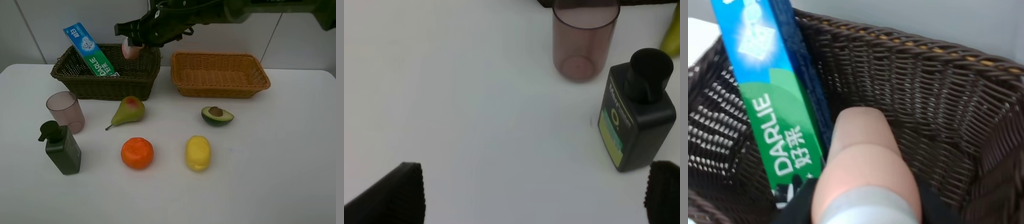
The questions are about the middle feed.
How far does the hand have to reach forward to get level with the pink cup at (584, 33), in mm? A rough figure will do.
228 millimeters ahead.
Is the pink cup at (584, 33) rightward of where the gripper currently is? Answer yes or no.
yes
